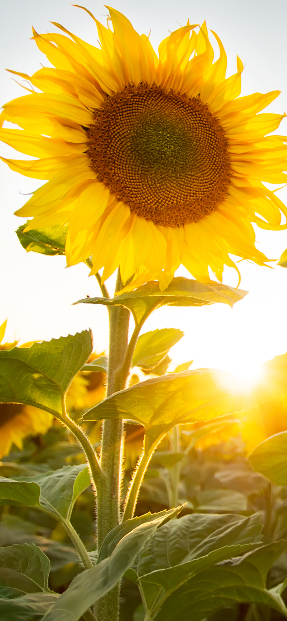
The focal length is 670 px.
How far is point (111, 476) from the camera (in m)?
0.536
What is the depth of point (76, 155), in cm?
56.6
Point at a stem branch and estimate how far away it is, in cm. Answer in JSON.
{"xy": [85, 447], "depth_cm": 52.8}
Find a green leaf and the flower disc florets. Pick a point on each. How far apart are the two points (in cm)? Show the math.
Green leaf: at (169, 296), depth ≈ 52.3 cm
Flower disc florets: at (161, 154), depth ≈ 60.0 cm
Gap in the image plane ≈ 12.9 cm
Depth gap = 60.0 − 52.3 = 7.7 cm
Distance = √(gap in the image plane² + depth gap²) = √(12.9² + 7.7²) = 15.0 cm
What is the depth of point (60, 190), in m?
0.544
